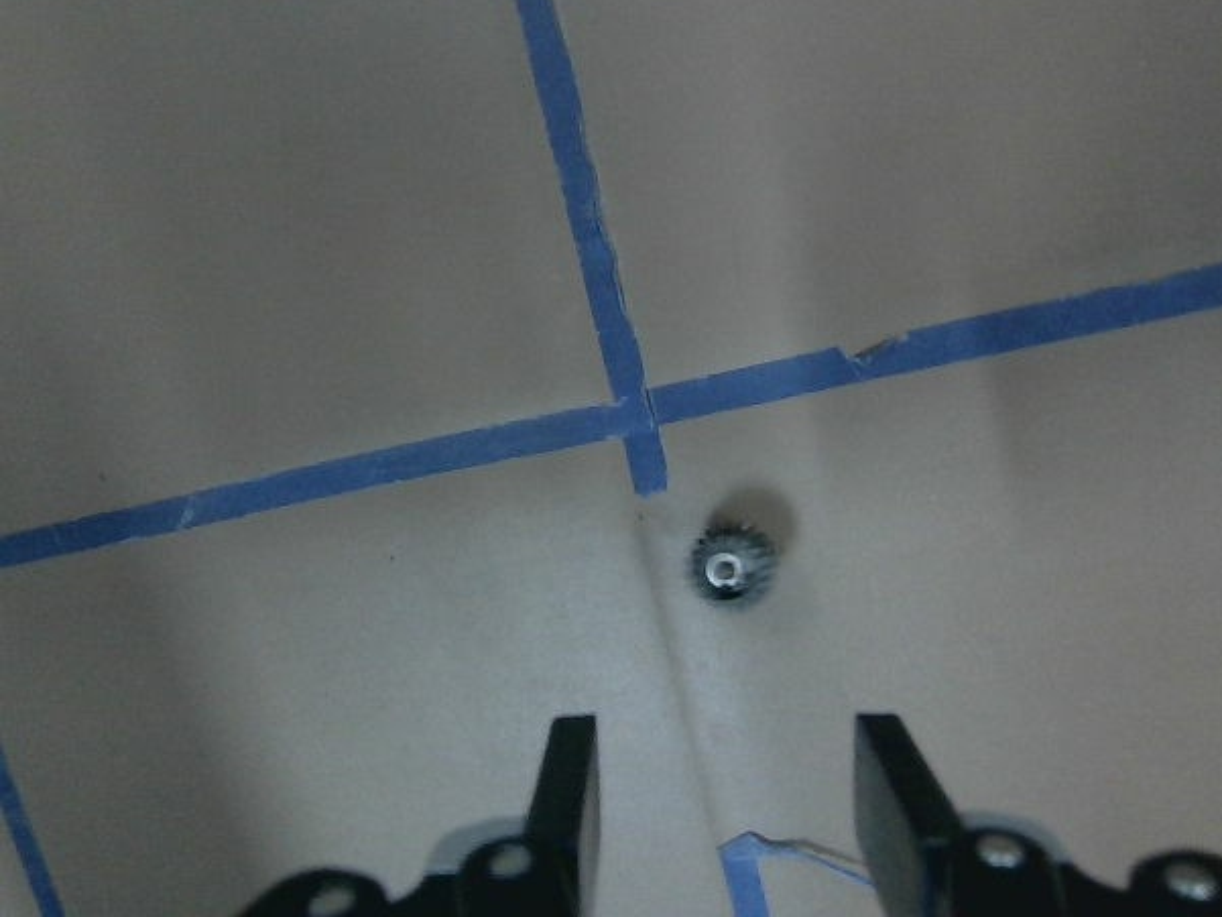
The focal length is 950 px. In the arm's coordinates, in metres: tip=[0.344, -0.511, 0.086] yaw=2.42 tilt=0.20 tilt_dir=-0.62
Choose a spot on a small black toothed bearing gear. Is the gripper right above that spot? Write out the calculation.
Small black toothed bearing gear: pixel (735, 556)
Where the gripper would land: (767, 601)
Gap right in the picture ≈ -0.009 m
Gap up in the picture ≈ 0.012 m
Picture right, in the arm's axes = (cos(yaw), sin(yaw)) = (cos(2.42), sin(2.42)) = (-0.751, 0.661)
Picture up, in the arm's axes = (-sin(yaw), cos(yaw)) = (-0.661, -0.751)
Move = gap right × picture right + gap up × picture up = -0.009 × (-0.751, 0.661) + 0.012 × (-0.661, -0.751) = (-0.001, -0.015) m
Goal = tip + move = (0.344, -0.511) + (-0.001, -0.015) = (0.343, -0.526) m
Length of the move = √((-0.001)² + (-0.015)²) = 0.015 m
Lined up (within 0.02 m)? 0.015 < 0.02, so yes
